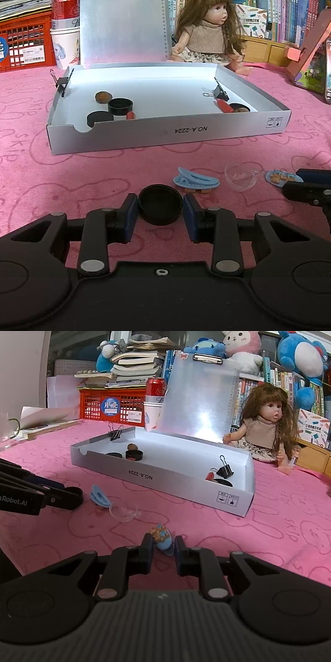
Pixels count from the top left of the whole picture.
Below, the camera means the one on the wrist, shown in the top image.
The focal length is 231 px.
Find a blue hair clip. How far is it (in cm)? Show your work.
Pixel: (195, 181)
Endpoints: (177, 176), (215, 188)
Size in pixels = sqrt((215 - 177)^2 + (188 - 176)^2) = 40 px
Real size: about 3.5 cm
Depth = focal length * real size / size in pixels = 231 * 3.5 / 40 = 20.2 cm
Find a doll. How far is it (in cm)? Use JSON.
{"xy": [209, 32], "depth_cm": 52.0}
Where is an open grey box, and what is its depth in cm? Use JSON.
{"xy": [172, 134], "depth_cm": 24.3}
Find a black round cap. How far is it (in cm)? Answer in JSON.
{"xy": [161, 207], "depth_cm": 16.1}
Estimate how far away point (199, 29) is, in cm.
52.0
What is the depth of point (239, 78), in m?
0.389
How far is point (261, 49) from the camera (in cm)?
63.5
